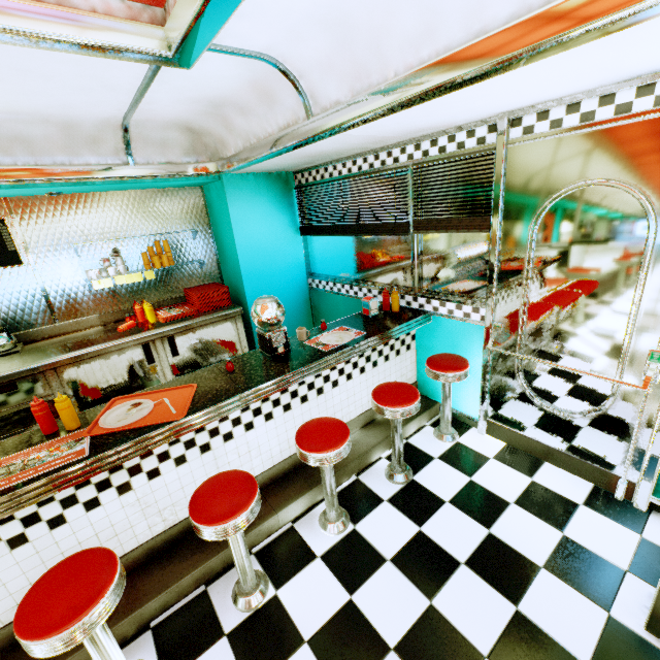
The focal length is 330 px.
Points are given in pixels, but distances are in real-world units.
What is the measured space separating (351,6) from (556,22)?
2.96 ft

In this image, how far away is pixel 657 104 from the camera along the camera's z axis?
1.76 meters

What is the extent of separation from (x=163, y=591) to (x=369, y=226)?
135 inches

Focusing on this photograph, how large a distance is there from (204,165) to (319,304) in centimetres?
229

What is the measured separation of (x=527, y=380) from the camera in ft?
9.09

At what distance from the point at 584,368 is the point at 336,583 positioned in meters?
2.27

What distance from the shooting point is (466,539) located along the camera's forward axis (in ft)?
7.43

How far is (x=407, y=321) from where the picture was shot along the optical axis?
3088mm

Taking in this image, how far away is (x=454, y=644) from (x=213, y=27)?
10.6 feet

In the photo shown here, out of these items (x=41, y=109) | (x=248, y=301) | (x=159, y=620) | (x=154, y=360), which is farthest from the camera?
(x=248, y=301)

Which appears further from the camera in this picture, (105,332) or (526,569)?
(105,332)

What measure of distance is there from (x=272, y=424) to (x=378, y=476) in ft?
3.46

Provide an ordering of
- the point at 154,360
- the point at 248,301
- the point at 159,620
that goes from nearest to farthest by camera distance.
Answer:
the point at 159,620 → the point at 154,360 → the point at 248,301

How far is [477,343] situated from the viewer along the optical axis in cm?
303

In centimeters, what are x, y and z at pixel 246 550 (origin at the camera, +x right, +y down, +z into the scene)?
(-49, 131, 197)

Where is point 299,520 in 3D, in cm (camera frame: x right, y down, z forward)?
(-23, 147, 254)

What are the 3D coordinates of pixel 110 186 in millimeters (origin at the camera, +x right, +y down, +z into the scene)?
(-2249, -1476, 3387)

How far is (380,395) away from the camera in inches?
100

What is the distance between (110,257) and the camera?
3965 millimetres

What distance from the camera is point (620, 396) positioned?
2264 mm

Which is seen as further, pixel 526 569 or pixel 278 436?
pixel 278 436

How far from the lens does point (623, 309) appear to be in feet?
7.01

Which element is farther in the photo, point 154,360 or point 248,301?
point 248,301
